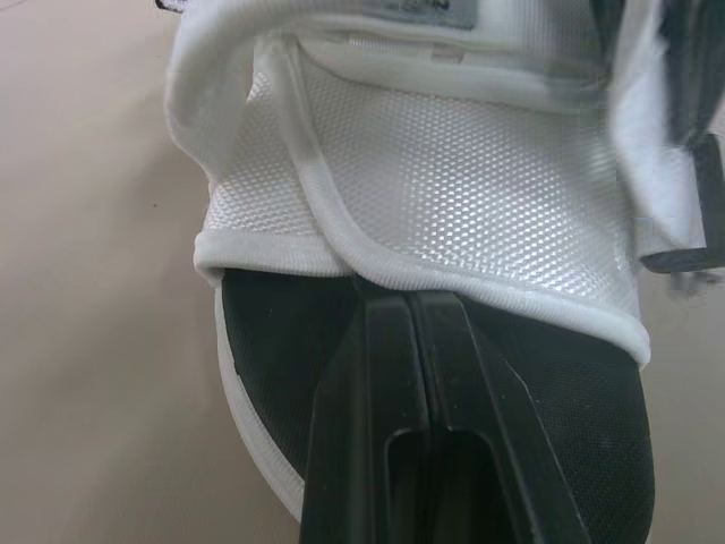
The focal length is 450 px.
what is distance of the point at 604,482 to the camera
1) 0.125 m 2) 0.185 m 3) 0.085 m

3)

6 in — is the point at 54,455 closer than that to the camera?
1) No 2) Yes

2)

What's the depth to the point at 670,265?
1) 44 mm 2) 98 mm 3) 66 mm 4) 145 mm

2)

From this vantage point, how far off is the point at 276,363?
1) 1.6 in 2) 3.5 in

2)

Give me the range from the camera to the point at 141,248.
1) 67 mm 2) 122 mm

2)

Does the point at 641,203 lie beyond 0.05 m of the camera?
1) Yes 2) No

1)

